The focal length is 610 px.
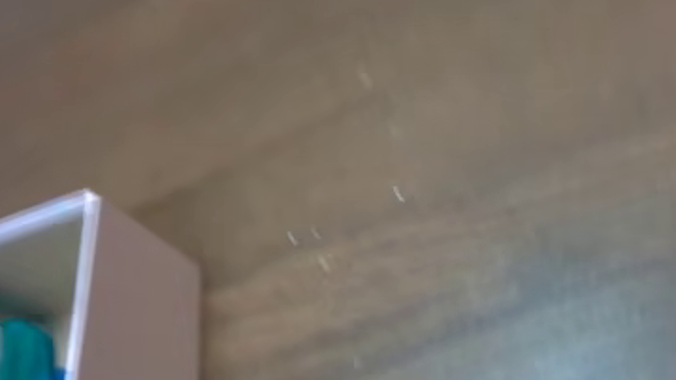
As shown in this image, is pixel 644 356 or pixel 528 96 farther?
pixel 528 96

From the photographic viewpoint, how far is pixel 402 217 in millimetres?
383

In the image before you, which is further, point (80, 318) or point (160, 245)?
point (160, 245)

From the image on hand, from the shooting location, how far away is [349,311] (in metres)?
0.364

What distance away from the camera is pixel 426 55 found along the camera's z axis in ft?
1.471

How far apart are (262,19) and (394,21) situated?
0.128 meters

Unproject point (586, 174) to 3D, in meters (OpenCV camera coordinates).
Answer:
(0.146, -0.010, 0.346)

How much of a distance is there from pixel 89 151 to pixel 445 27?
316 millimetres

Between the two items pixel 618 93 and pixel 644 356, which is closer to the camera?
pixel 644 356

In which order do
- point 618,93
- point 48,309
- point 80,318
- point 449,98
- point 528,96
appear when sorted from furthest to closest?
point 48,309, point 449,98, point 528,96, point 618,93, point 80,318

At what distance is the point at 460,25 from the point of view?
1.480 ft

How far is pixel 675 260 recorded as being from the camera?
299 millimetres

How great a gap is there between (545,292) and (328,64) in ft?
0.835

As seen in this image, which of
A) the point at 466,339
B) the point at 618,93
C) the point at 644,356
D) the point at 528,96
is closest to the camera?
the point at 644,356

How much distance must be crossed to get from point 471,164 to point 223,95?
22.9cm

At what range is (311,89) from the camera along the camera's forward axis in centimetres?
47.8

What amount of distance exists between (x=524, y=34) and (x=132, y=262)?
29.4 centimetres

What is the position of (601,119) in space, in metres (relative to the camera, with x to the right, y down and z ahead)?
(0.162, -0.044, 0.361)

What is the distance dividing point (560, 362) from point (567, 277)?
0.155 feet

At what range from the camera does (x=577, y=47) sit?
0.397 metres

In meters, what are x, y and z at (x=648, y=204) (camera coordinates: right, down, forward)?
(0.172, 0.007, 0.321)

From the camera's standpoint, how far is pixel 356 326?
35.6 cm

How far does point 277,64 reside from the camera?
0.509 meters
